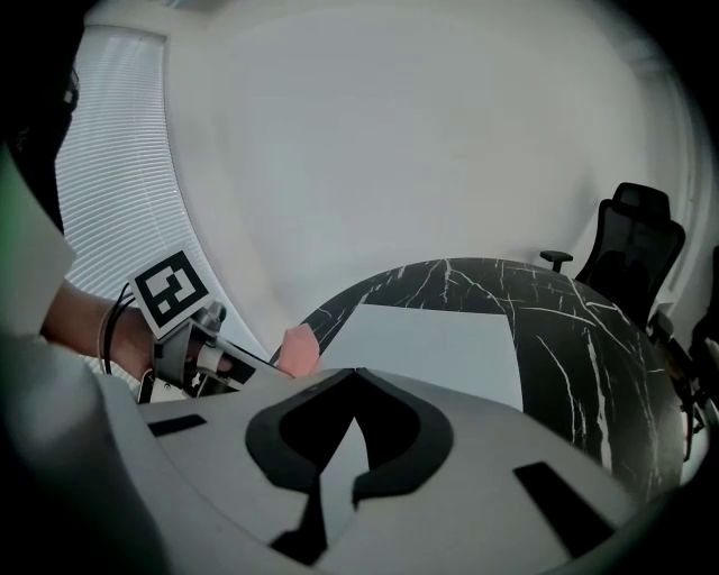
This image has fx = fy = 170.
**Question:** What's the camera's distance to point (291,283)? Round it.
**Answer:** Maybe 1.02 meters.

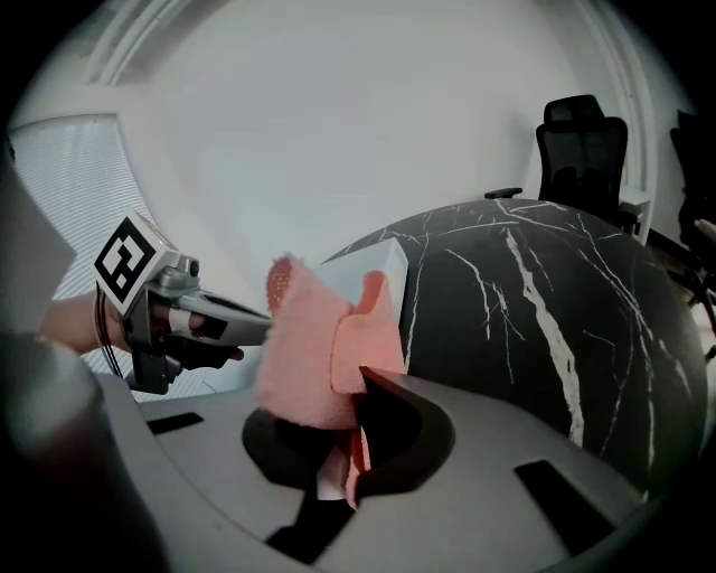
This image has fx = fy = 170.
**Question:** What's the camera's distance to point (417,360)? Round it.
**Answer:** Maybe 0.16 meters.

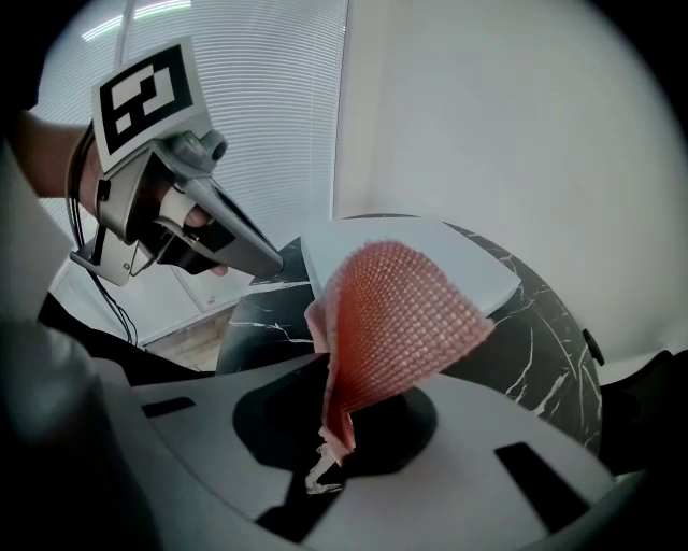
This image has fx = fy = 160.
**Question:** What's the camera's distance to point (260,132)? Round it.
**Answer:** Maybe 0.60 meters.

